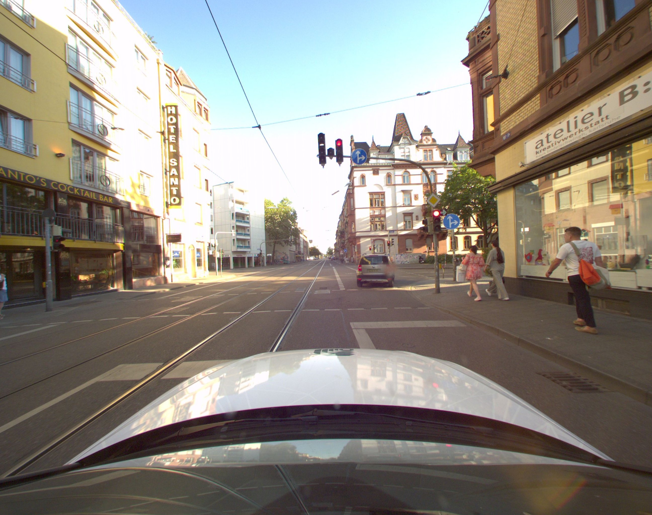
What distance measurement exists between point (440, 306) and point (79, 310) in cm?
1270

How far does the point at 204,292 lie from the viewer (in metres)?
12.7

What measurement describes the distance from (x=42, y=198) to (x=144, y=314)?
351 inches

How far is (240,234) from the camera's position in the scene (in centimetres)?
5302

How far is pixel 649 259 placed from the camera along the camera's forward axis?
4424mm

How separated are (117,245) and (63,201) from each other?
3.31 meters

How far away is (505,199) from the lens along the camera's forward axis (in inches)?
298

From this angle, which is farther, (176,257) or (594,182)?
(176,257)

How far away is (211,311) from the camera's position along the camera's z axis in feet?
24.6

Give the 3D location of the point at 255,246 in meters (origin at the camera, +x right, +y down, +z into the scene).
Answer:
(-18.16, -2.35, 59.40)

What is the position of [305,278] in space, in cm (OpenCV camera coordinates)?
(-189, 168, 1832)

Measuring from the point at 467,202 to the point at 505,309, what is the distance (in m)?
26.6

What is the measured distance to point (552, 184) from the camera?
7.00m

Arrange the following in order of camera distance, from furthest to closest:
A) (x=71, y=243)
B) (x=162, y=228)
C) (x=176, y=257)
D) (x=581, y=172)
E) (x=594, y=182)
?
1. (x=176, y=257)
2. (x=162, y=228)
3. (x=71, y=243)
4. (x=594, y=182)
5. (x=581, y=172)

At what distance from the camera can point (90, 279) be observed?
53.7 feet

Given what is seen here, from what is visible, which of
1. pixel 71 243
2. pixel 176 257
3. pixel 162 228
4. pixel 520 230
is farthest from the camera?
pixel 176 257

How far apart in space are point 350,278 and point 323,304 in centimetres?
868

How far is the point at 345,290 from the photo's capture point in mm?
11015

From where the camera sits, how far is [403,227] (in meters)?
42.1

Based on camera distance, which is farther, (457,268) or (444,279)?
(444,279)

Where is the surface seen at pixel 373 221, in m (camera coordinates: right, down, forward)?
(7.55, -6.02, 42.52)

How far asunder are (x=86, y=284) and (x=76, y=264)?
13.1ft
